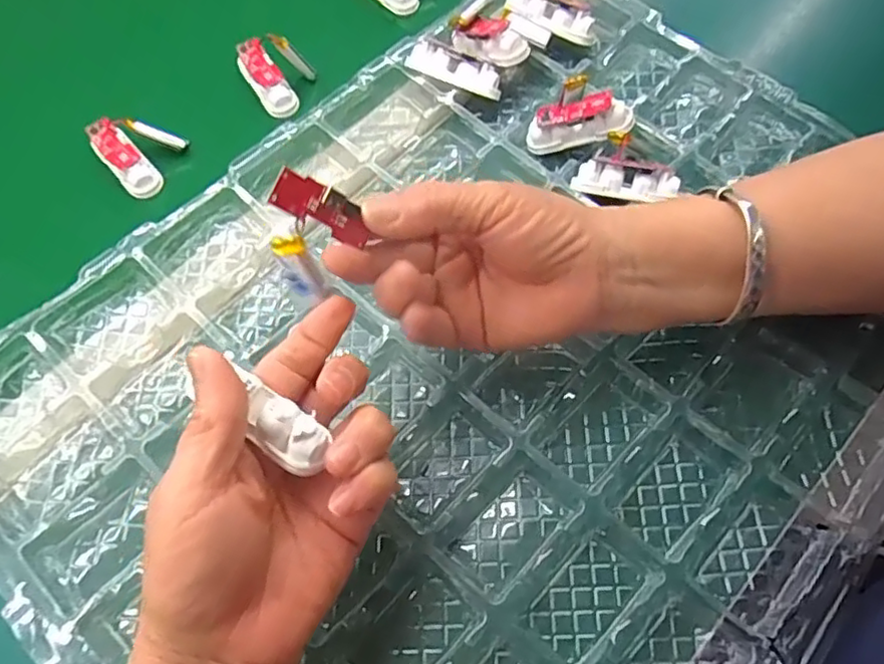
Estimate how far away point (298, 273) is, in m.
0.263
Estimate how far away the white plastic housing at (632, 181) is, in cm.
35.9
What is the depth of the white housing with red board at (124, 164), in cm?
39.3
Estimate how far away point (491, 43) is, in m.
0.392
